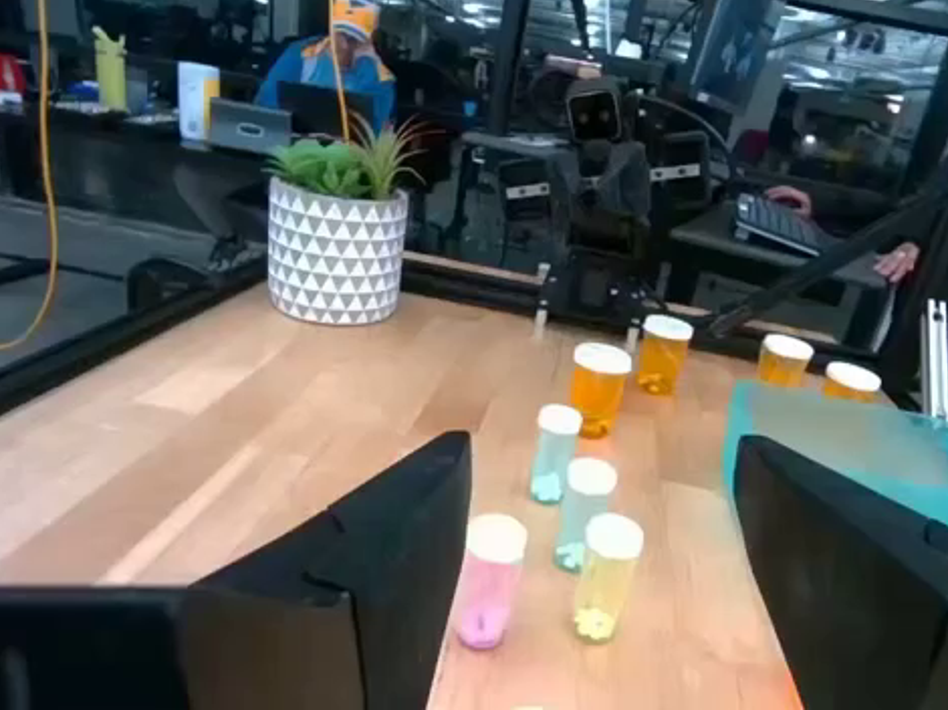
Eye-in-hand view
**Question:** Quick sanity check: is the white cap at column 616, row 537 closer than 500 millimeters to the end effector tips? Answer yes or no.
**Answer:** Yes

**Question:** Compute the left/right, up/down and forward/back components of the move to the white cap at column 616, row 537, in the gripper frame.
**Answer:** Right: 22 millimeters / down: 133 millimeters / forward: 166 millimeters

